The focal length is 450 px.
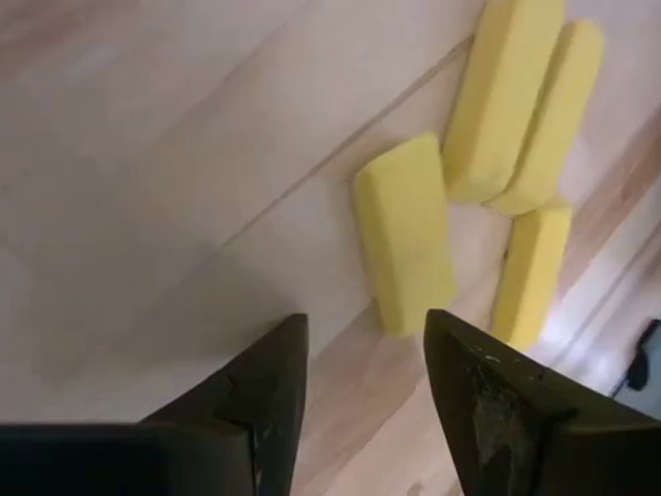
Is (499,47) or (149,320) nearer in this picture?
(149,320)

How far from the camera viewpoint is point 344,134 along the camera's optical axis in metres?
0.10

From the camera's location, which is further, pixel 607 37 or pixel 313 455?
pixel 607 37

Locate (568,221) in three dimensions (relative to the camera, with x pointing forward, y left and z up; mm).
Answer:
(155, -83, 9)

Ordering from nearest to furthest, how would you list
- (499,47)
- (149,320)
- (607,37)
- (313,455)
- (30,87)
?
(30,87) → (149,320) → (499,47) → (313,455) → (607,37)

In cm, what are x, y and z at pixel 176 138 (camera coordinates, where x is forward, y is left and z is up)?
(7.9, 2.7, 1.9)

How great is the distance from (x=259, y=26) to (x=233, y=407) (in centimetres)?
6.5

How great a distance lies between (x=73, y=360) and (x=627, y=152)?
219mm

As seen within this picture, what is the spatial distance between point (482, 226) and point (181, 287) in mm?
97

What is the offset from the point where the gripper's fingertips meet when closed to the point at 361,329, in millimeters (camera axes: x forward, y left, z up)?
(15, 2, -3)

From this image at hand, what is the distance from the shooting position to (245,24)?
8.0 cm

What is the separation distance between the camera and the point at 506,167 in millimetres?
123

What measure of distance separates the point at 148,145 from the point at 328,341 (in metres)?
0.07

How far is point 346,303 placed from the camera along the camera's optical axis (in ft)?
0.39

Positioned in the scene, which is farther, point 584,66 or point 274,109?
point 584,66

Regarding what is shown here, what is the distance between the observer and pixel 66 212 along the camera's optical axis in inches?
2.84

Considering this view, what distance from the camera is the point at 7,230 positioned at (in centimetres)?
6.8

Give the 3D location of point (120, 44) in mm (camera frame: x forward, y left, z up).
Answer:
(69, 33, 32)

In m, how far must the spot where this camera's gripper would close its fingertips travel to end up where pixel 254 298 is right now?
0.03

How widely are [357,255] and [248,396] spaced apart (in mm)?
57

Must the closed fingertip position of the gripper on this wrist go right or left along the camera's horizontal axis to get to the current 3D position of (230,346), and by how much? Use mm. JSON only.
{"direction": "left", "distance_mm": 33}

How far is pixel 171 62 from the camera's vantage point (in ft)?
0.24

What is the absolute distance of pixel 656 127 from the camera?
0.672 feet

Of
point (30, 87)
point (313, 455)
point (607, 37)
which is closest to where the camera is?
point (30, 87)

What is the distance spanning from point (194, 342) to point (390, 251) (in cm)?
4.9

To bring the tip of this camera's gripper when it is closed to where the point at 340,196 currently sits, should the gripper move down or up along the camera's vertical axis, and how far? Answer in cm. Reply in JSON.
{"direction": "up", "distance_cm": 3.2}

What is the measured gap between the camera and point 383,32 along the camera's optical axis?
0.10 meters
